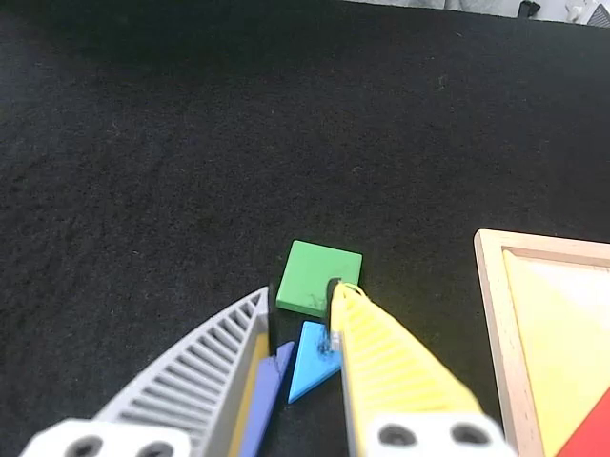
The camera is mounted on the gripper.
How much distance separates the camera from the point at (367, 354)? 10.1 cm
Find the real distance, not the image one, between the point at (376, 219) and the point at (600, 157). 15.6 cm
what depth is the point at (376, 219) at 23.5 cm
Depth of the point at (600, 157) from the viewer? 27.1 cm
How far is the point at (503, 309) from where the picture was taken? 20.1 cm
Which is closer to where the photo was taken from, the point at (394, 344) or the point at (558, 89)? The point at (394, 344)
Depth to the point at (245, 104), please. 28.6 cm
